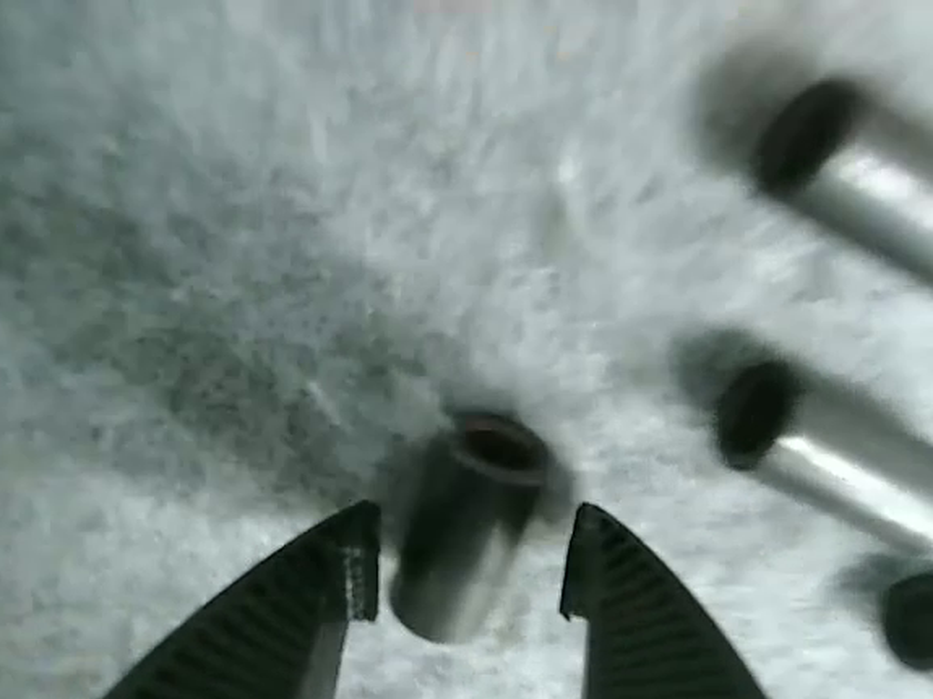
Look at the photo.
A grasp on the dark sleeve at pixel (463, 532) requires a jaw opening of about 0.019 m.
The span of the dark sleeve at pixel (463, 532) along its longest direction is 0.040 m.
